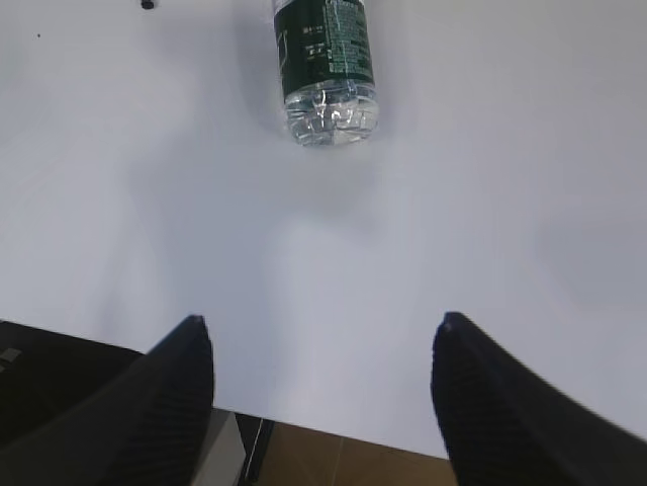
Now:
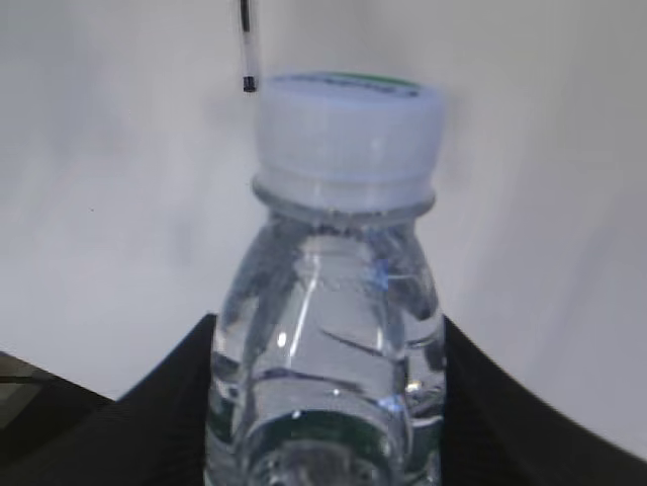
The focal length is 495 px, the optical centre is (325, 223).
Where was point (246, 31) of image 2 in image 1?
out of view
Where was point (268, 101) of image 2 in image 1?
[166, 16]
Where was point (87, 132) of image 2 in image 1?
out of view
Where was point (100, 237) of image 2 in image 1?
[8, 166]
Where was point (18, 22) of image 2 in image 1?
out of view
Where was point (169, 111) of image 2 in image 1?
[67, 35]
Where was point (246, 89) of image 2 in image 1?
[142, 6]
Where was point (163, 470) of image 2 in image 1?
on the gripper
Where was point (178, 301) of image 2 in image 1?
[98, 218]
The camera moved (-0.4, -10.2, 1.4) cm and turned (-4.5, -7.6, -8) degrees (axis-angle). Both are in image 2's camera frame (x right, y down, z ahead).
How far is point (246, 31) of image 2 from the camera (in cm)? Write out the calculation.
Same point in image 1: out of view, so can't triangulate
Depth by eye: about 33.6 cm
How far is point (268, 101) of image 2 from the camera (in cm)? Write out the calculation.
Same point in image 1: (166, 16)
Lens distortion: small
With the camera's turn undone = (166, 16) rotated by (4.5, 7.6, 8) degrees = (264, -40)
Shift in y = -40 - 101 = -141 px
Pixels from centre = -40 - 223 = -263 px
Depth = (focal length * move down - pixels from centre * move ahead) / shift = (495 * (-10.2) - (-263) * 1.4) / (-141) = (-5049 - (-368.2)) / (-141) = -4680.8 / (-141) = 33.2 cm
